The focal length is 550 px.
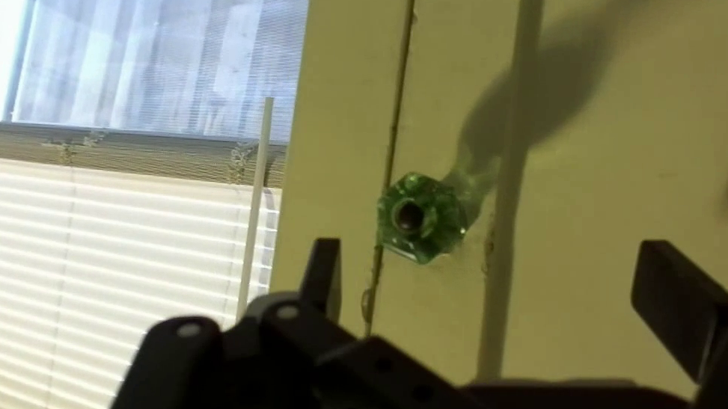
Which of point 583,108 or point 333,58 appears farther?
point 333,58

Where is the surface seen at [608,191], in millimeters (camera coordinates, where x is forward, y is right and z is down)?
(179, 81, -4)

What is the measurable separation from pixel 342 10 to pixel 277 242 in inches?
3.85

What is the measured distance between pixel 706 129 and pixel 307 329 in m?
0.14

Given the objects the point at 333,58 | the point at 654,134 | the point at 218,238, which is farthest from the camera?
the point at 218,238

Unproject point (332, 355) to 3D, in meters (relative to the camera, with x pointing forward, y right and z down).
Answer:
(0.094, -0.005, 0.026)

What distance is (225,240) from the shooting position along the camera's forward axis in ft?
2.02

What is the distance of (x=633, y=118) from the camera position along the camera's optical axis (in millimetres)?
179

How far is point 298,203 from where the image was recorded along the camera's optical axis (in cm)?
22.2

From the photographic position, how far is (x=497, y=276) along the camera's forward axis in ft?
0.62

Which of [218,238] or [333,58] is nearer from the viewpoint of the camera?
[333,58]

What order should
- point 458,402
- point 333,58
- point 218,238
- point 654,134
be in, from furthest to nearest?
point 218,238 → point 333,58 → point 654,134 → point 458,402

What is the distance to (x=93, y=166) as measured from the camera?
0.70 m

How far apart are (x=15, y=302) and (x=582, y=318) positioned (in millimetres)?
778

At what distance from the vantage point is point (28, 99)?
841 millimetres

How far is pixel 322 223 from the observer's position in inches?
8.53

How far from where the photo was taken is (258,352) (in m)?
0.11

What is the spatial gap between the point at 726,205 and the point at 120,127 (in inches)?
29.27

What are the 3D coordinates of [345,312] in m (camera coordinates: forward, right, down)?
(0.209, -0.007, 0.041)

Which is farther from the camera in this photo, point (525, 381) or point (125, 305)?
point (125, 305)

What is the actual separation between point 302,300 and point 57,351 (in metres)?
0.71

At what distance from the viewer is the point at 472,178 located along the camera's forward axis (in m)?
0.20

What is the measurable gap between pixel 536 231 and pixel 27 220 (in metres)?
0.76
